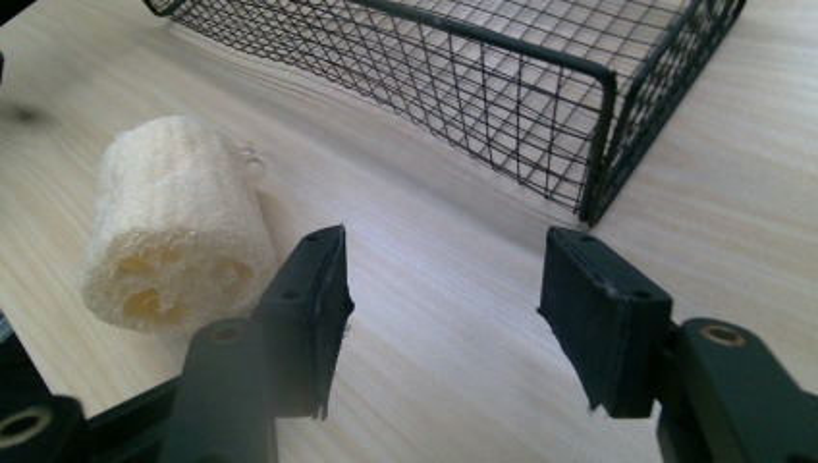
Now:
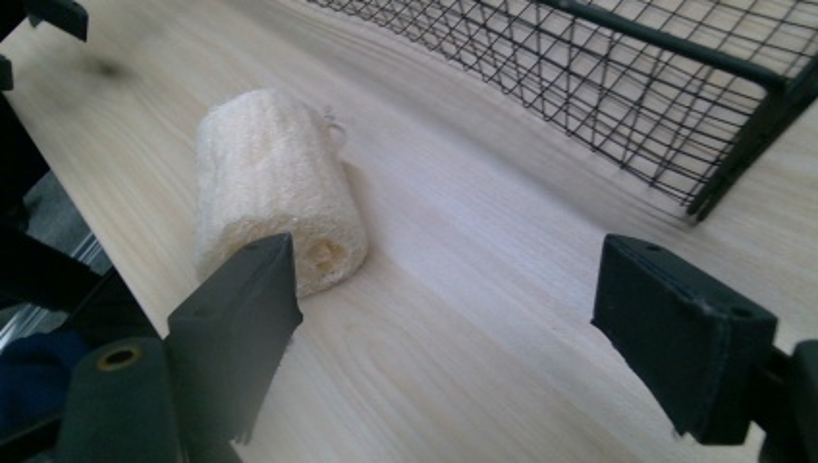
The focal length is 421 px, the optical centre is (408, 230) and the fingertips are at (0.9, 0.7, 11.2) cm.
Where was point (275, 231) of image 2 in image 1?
[171, 244]
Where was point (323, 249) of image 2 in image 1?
[229, 270]
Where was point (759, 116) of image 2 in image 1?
[606, 114]
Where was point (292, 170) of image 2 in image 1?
[194, 187]
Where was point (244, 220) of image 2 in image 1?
[134, 232]
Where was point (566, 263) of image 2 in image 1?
[474, 274]
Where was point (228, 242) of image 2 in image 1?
[117, 257]
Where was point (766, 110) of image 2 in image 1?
[610, 107]
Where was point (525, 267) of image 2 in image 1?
[436, 281]
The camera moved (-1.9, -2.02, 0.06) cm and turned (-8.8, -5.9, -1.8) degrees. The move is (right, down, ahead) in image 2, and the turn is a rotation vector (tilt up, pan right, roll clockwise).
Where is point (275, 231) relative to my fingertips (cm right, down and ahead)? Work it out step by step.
Same point in image 1: (171, 244)
Lens distortion: small
With the camera's turn undone = (171, 244) rotated by (8.8, 5.9, 1.8) degrees = (224, 173)
Parallax in y = 173 - 231 = -58 px
Pixels from centre = 173 - 230 = -57 px
Depth = (focal length · move down - pixels from centre · move ahead) / parallax = (421 · (-2.02) - (-57) · 0.06) / (-58) = (-850.42 - (-3.42)) / (-58) = -847 / (-58) = 14.6 cm
Right of the camera = (x - centre x) · depth / focal length = (275 - 408) · 14.6 / 421 = -4.6 cm
Down from the camera = (y - centre y) · depth / focal length = (231 - 230) · 14.6 / 421 = 0.0 cm
Offset = (right, down, depth) - fingertips = (-4.6, 0.0, 14.6) - (0.9, 0.7, 11.2) = (-5.5, -0.7, 3.4) cm
Between the fingers? no
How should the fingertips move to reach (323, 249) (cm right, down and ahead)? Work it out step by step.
Same point in image 1: (229, 270)
Lens distortion: small
With the camera's turn undone = (229, 270) rotated by (8.8, 5.9, 1.8) degrees = (278, 200)
Parallax in y = 200 - 249 = -49 px
Pixels from centre = 200 - 230 = -30 px
Depth = (focal length · move down - pixels from centre · move ahead) / parallax = (421 · (-2.02) - (-30) · 0.06) / (-49) = (-850.42 - (-1.8)) / (-49) = -848.62 / (-49) = 17.3 cm
Right of the camera = (x - centre x) · depth / focal length = (323 - 408) · 17.3 / 421 = -3.5 cm
Down from the camera = (y - centre y) · depth / focal length = (249 - 230) · 17.3 / 421 = 0.8 cm
Offset = (right, down, depth) - fingertips = (-3.5, 0.8, 17.3) - (0.9, 0.7, 11.2) = (-4.4, 0.1, 6.1) cm
Between the fingers? no
